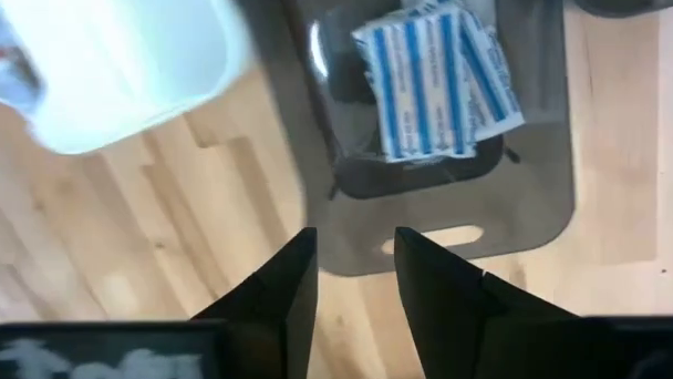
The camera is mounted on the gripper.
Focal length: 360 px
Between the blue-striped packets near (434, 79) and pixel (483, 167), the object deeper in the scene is pixel (483, 167).
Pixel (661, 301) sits 28.3 centimetres from the camera.
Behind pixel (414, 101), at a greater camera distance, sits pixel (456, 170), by 4.0 centimetres.
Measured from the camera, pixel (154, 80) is 26.2 centimetres away.
